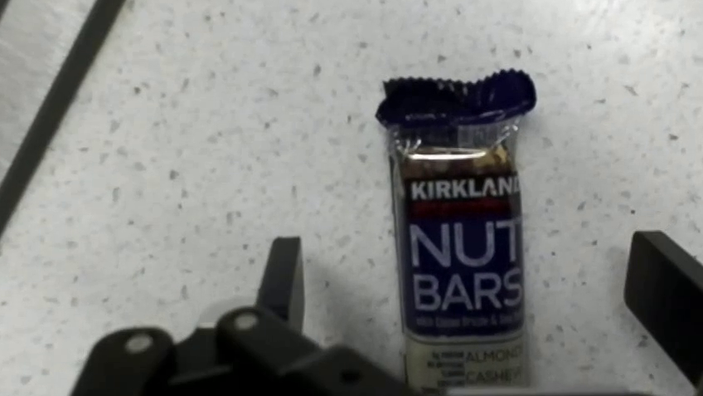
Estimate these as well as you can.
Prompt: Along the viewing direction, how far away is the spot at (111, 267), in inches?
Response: 7.5 inches

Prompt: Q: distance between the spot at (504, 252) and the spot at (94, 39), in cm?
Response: 13.3 centimetres

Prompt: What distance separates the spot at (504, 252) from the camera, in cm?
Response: 16.3 centimetres

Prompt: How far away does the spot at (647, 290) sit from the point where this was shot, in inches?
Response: 6.0 inches

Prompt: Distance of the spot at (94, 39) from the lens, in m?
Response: 0.178 metres

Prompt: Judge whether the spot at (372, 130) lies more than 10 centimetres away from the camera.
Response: yes

